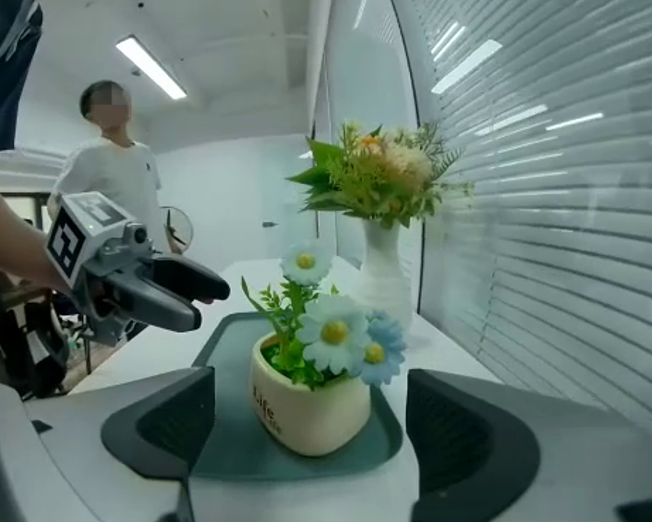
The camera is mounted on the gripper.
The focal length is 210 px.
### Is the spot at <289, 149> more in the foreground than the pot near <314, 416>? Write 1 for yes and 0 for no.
0

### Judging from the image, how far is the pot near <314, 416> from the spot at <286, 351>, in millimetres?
57 mm

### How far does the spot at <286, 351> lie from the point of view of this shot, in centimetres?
16.2 cm

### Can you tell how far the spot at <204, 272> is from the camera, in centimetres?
23.4 cm

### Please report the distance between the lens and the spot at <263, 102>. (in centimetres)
290.3 cm

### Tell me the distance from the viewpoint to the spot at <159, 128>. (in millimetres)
2766 mm

